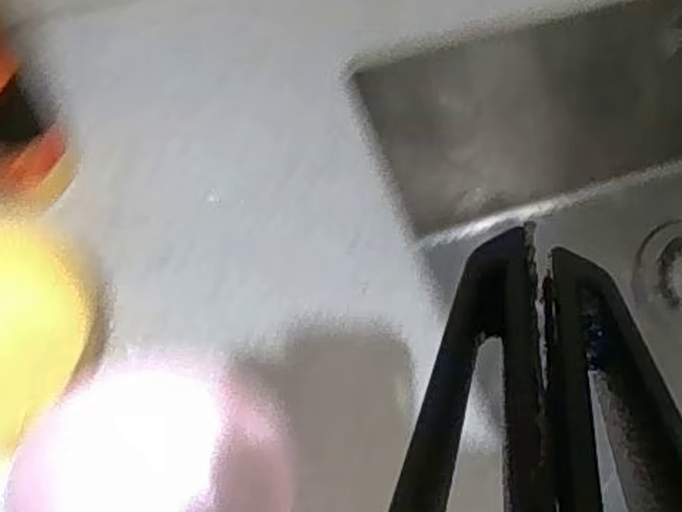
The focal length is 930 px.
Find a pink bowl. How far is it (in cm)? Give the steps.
Pixel: (149, 485)
Opposite edges: (7, 493), (293, 493)
Size in pixels = 293 - 7 = 286 px
True size: about 12.1 cm
Distance = focal length * true size / size in pixels = 930 * 12.1 / 286 = 39.3 cm
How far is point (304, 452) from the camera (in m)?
0.45
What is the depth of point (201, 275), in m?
0.49
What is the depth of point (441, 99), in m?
0.62
